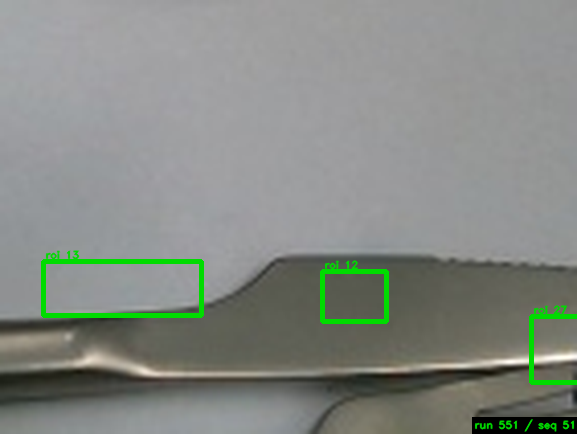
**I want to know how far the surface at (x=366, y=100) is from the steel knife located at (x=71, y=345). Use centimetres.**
8.1

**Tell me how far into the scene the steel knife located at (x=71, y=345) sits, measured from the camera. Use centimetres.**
12.4

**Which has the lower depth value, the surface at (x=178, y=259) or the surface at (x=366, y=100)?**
surface at (x=178, y=259)

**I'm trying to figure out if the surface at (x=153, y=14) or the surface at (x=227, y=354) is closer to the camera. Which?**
surface at (x=227, y=354)

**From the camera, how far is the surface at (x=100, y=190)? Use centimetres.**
14.7

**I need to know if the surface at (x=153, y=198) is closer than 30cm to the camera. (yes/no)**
yes

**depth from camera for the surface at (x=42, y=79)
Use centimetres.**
15.8

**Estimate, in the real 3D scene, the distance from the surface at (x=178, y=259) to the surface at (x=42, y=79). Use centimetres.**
4.4

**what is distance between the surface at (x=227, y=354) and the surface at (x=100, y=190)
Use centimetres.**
3.6

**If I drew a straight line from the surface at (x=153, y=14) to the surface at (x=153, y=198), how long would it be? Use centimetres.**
4.7

